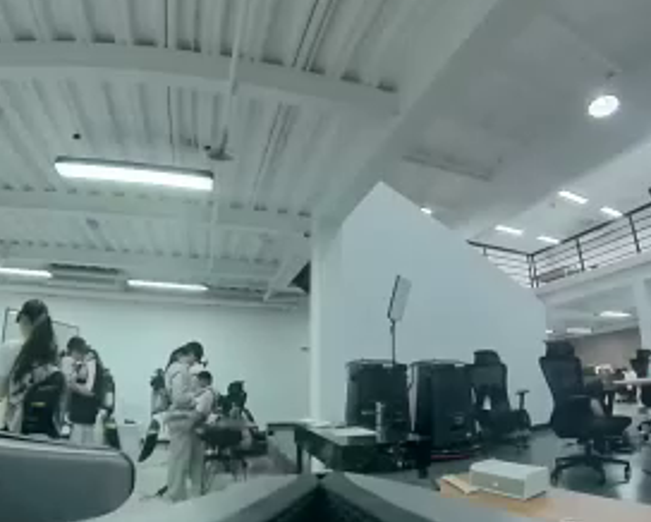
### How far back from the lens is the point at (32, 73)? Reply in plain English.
From the lens, the point at (32, 73) is about 1.46 metres away.

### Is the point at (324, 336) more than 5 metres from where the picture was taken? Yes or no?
No.

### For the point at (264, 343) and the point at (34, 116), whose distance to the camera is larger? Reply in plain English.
Comparing the point at (34, 116) and the point at (264, 343), the more distant object is the point at (264, 343).

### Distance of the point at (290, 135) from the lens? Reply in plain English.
From where the picture was taken, the point at (290, 135) is about 2.47 metres away.

